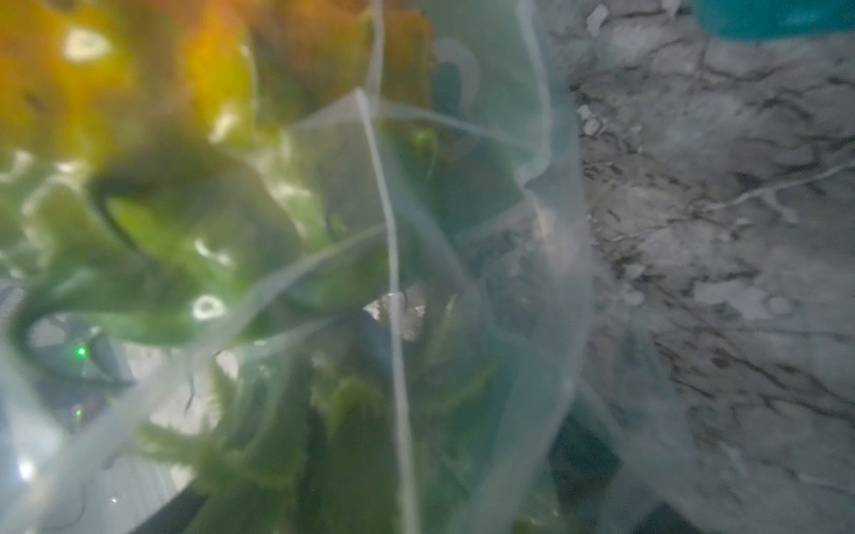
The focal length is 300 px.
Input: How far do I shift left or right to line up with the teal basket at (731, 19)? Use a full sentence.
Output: Measured left/right from the fingertips, the teal basket at (731, 19) sits 8.2 centimetres right.
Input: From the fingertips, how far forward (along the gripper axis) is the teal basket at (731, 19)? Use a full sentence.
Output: For the fingertips to be even with the teal basket at (731, 19), the arm must advance 3.4 centimetres.
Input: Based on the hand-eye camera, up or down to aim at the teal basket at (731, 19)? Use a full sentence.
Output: Pointing the TCP at the teal basket at (731, 19) means moving it in the image up.
